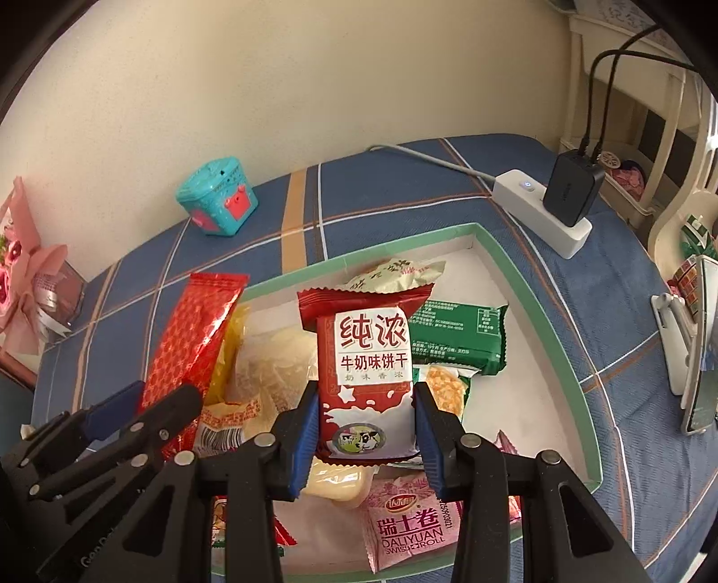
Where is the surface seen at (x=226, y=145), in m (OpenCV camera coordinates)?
(-0.203, -0.252, 0.313)

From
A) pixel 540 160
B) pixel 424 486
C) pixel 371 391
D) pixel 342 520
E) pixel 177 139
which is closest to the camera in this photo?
pixel 371 391

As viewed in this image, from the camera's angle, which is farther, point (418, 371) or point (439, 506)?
point (418, 371)

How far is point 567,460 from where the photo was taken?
0.443 feet

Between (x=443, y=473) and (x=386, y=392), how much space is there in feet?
0.145

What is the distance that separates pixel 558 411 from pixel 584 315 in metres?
0.093

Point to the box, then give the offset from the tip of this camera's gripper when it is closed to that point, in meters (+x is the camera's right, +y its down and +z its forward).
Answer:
[535,306], offset (0.125, -0.043, 0.046)

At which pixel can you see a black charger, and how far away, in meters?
[557,206], 0.200 meters

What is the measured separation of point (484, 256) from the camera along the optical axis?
225mm

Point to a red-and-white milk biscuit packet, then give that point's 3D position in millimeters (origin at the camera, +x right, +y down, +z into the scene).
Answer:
[366, 372], at (1, 23, 109)

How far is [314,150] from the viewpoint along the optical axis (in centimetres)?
35.8

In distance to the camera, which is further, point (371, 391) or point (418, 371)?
point (418, 371)

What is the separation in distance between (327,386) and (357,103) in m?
0.383

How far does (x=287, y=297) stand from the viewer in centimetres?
24.2

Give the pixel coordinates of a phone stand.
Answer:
(691,358)

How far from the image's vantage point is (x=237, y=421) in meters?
0.147

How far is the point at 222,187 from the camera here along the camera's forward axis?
0.274 metres

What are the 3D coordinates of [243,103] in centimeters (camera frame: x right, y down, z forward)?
(-16.6, -29.2, 26.9)

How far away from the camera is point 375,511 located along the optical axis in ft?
0.417

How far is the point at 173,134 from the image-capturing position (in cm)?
26.7
